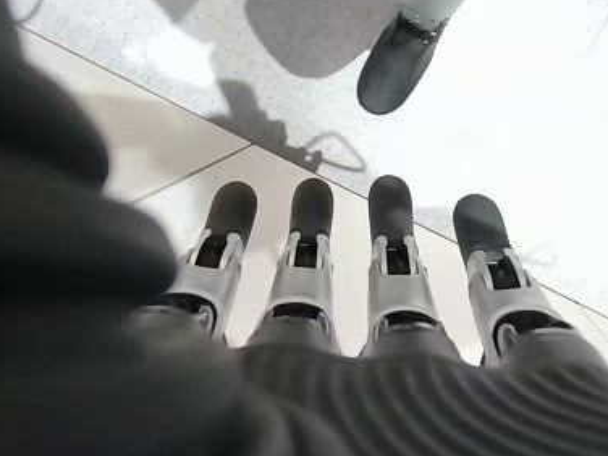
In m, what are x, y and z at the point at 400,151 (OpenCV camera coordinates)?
(0.122, -0.098, 0.602)

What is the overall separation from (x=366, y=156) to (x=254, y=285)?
367 mm

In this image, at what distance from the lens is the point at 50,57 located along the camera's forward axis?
0.52 metres

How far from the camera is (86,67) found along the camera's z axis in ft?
1.74

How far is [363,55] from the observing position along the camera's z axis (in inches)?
22.59

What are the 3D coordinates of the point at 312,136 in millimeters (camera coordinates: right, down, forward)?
(12, -119, 616)

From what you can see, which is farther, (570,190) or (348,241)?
(570,190)

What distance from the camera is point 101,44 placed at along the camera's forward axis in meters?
0.63

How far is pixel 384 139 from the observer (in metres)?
0.60

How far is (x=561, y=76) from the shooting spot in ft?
1.76

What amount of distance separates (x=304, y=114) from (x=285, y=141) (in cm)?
4.4

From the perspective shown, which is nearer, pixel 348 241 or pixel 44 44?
pixel 348 241

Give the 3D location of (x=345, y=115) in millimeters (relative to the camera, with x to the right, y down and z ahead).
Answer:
(52, -143, 600)

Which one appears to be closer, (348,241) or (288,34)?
(348,241)

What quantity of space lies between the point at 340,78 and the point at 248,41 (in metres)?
0.12

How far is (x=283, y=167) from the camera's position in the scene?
20.55 inches

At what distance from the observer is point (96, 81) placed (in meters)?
0.50

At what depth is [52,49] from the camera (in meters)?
0.55

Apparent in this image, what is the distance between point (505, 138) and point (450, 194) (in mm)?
94

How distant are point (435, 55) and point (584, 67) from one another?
0.16 meters

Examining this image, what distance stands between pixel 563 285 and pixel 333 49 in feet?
1.36
